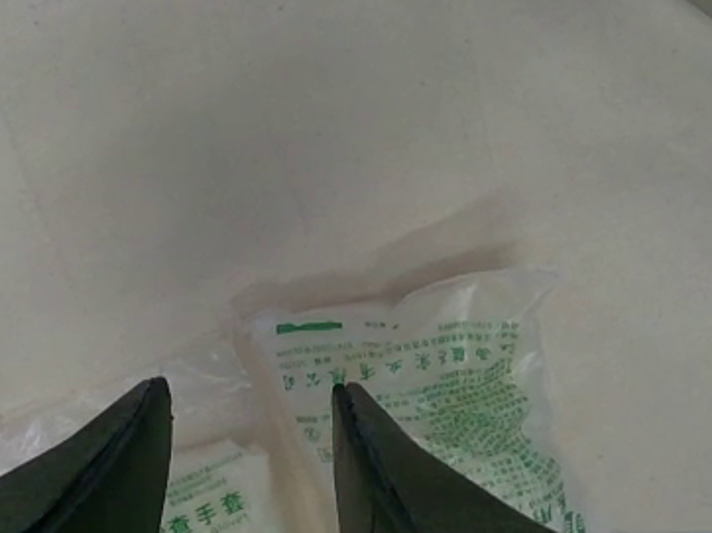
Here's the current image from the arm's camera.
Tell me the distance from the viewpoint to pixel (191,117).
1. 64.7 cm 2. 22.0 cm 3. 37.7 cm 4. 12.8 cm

2

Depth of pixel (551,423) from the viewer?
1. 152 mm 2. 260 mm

2

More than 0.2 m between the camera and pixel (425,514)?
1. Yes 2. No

2

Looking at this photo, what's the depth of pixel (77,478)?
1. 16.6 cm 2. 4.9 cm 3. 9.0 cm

3

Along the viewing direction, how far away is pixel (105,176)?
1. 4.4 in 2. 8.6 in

2

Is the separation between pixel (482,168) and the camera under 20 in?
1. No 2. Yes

2

